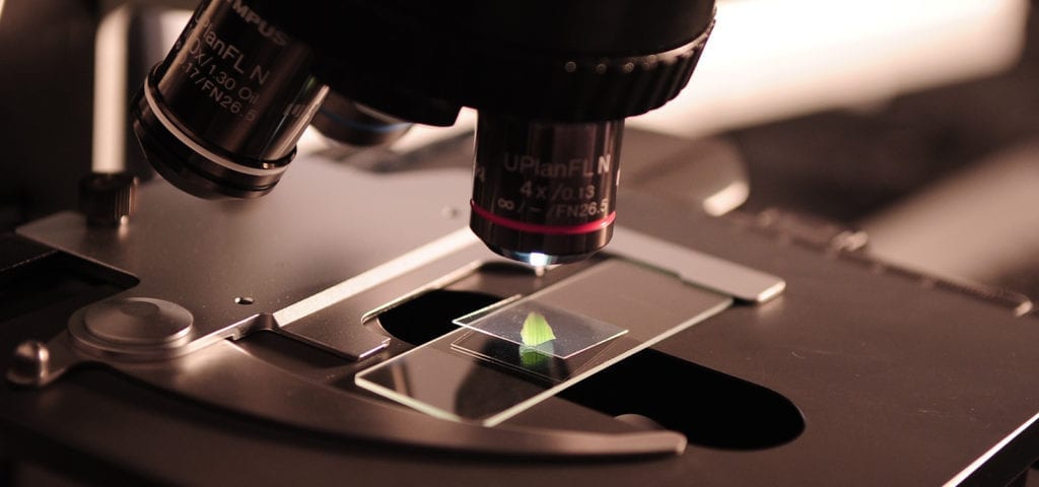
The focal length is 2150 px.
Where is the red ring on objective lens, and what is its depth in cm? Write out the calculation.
Position in the image: (544, 227)
Edges: (473, 210), (609, 225)
Size in pixels = √((609 − 473)² + (225 − 210)²) = 137 px
True size ≈ 2.6 cm
Distance = focal length × true size ÷ size in pixels = 2150 × 2.6 ÷ 137 = 40.8 cm
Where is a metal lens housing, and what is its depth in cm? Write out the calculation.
Position in the image: (545, 187)
Edges: (472, 210), (617, 164)
Size in pixels = √((617 − 472)² + (210 − 164)²) = 152 px
True size ≈ 2.8 cm
Distance = focal length × true size ÷ size in pixels = 2150 × 2.8 ÷ 152 = 39.6 cm
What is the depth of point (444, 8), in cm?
36.7
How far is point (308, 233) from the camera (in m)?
0.493
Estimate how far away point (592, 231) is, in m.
0.407
